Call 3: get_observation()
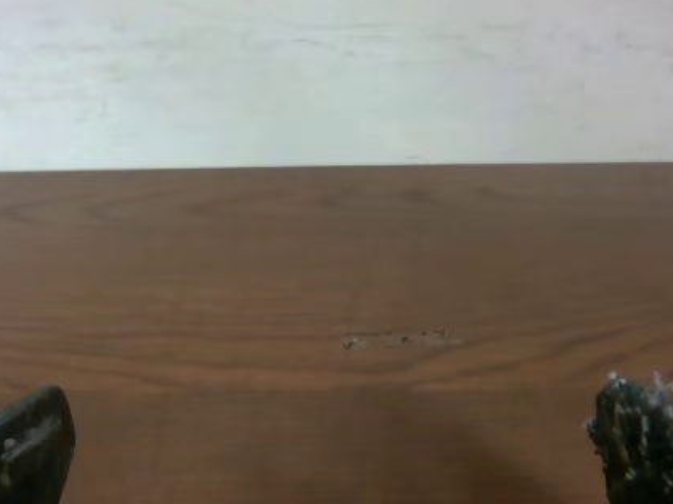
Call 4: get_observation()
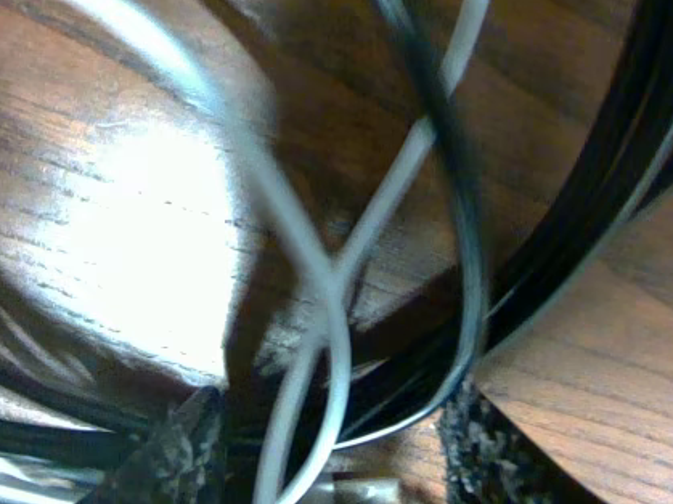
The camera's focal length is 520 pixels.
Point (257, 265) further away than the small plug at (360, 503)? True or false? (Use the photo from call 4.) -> false
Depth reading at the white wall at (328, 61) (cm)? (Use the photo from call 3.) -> 53.7 centimetres
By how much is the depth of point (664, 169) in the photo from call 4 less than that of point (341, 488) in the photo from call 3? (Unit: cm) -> 18.0 centimetres
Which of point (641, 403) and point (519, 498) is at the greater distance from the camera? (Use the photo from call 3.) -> point (519, 498)
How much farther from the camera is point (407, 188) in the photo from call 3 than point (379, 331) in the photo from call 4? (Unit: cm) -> 45.0 centimetres
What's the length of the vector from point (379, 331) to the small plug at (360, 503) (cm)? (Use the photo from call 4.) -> 4.4 centimetres
